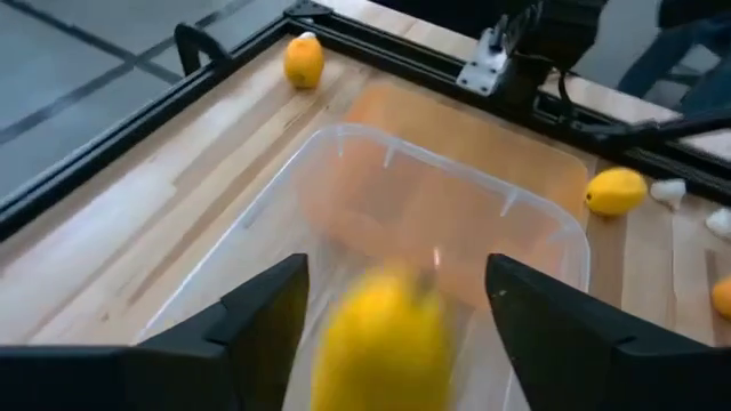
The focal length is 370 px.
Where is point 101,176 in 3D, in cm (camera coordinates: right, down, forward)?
(-28.0, -3.4, 38.5)

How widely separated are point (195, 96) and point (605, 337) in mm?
509

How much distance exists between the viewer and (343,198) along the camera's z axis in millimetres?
308

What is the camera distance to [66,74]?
1759 millimetres

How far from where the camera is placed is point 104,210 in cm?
36.1

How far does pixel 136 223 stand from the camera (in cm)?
35.8

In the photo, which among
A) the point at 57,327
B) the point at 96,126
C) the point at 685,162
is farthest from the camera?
the point at 96,126

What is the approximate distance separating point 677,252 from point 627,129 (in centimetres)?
16.2

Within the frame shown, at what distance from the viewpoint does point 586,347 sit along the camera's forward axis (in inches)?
2.56

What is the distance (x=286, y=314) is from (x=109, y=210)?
0.365m

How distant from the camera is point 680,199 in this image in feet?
1.468

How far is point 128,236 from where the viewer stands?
1.143 feet

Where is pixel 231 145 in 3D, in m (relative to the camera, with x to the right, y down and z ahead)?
(-0.159, -0.074, 0.431)

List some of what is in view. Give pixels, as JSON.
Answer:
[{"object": "blurred lemon", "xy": [383, 336]}]

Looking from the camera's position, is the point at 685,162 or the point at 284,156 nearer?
the point at 284,156

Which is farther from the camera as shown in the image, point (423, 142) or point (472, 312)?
point (423, 142)

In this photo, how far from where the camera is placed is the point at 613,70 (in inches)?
85.05

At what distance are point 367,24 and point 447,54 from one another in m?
0.140
